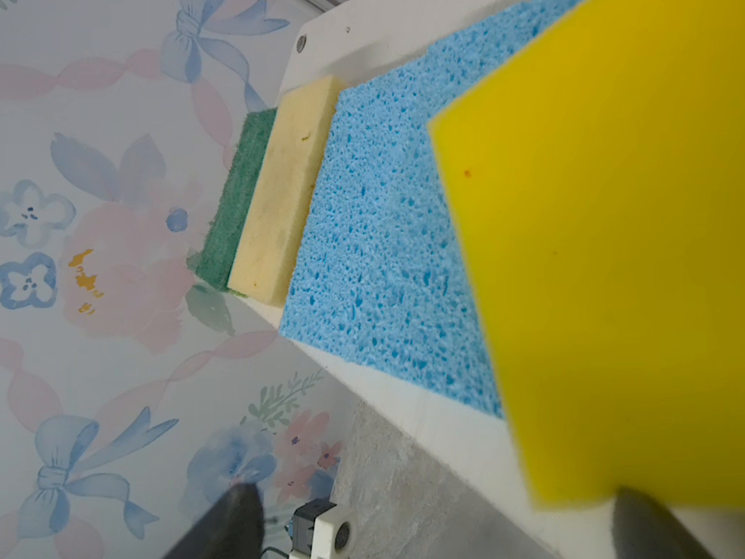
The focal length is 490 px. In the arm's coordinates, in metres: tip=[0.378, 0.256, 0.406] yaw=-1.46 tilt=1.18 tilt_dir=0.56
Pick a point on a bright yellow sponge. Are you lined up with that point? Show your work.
Bright yellow sponge: at (703, 193)
Spot straight below the gripper: (564, 513)
Offset right in the image ~ 0.060 m
Offset up in the image ~ 0.047 m
Image right, in the arm's axes = (cos(yaw), sin(yaw)) = (cos(-1.46), sin(-1.46)) = (0.111, -0.994)
Image up, in the arm's axes = (-sin(yaw), cos(yaw)) = (0.994, 0.111)
Move = offset right * image right + offset up * image up = 0.060 * (0.111, -0.994) + 0.047 * (0.994, 0.111) = (0.053, -0.054) m
Target = tip + move = (0.378, 0.256) + (0.053, -0.054) = (0.431, 0.202) m
Distance to move = sqrt(0.053**2 + (-0.054)**2) = 0.076 m
Lined up (within 0.02 m)? 0.076 >= 0.02, so no
